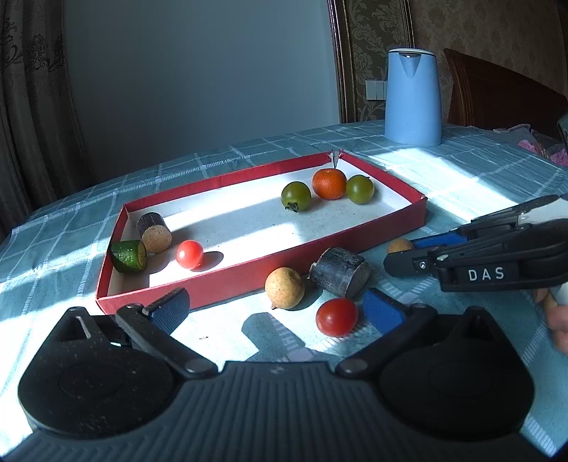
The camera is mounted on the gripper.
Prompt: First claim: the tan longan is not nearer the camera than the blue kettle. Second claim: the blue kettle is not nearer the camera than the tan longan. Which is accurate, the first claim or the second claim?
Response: The second claim

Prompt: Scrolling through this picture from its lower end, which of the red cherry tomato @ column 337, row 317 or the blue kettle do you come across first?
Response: The red cherry tomato

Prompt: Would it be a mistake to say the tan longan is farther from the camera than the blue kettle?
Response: Yes

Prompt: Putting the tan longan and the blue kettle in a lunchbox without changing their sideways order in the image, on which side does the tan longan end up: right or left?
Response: Left

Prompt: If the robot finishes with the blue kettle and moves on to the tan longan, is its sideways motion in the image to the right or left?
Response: Left

